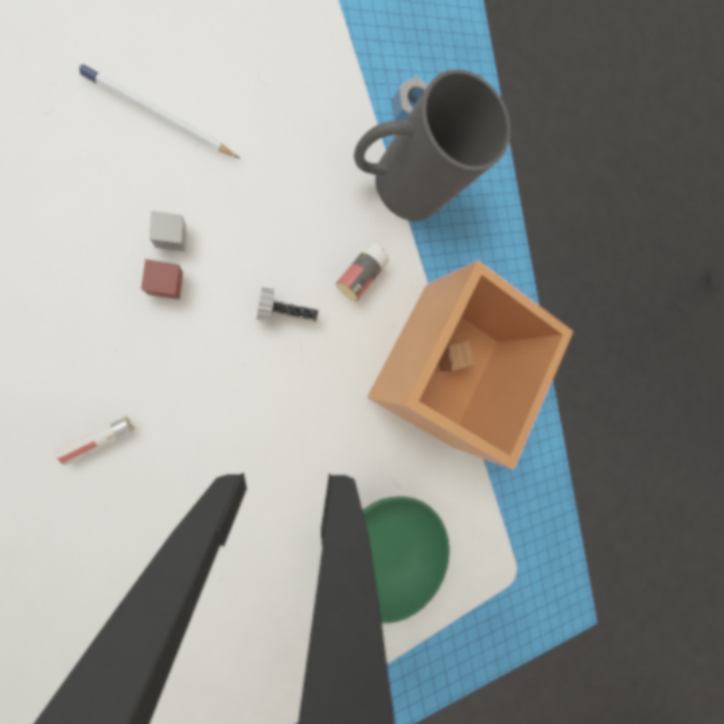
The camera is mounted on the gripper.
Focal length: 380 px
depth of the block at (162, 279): 28.9cm
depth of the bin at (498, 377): 37.2cm
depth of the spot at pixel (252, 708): 32.4cm
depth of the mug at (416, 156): 29.6cm
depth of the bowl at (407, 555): 36.7cm
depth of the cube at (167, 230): 29.2cm
